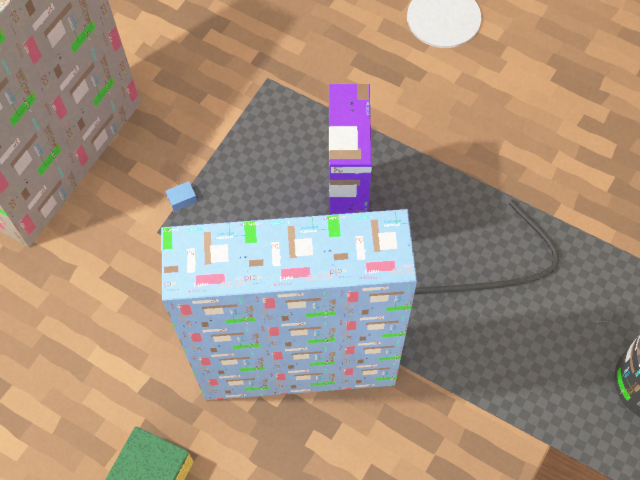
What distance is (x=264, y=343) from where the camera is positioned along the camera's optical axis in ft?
2.633

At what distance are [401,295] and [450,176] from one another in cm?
34.2

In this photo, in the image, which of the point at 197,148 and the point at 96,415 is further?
the point at 197,148

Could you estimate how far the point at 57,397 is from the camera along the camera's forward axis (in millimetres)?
944

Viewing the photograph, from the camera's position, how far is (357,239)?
71.8 centimetres

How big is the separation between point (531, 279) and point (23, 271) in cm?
52.0

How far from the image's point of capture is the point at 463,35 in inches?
43.92

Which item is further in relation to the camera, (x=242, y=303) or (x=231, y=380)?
(x=231, y=380)

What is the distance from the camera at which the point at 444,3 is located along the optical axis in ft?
3.724

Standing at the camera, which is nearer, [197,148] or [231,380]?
[231,380]

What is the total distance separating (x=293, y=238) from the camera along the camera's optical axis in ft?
2.358

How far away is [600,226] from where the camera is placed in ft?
3.334

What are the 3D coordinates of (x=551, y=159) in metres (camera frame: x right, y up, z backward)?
(0.250, 0.087, -1.051)

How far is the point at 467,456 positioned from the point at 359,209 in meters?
0.254

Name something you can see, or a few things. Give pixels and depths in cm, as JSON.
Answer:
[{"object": "box", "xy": [349, 148], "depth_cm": 84.8}]

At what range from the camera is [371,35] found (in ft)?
3.681

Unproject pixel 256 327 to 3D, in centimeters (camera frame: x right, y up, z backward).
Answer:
(-5.0, -6.9, -76.6)

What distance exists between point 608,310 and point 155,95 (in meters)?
0.541
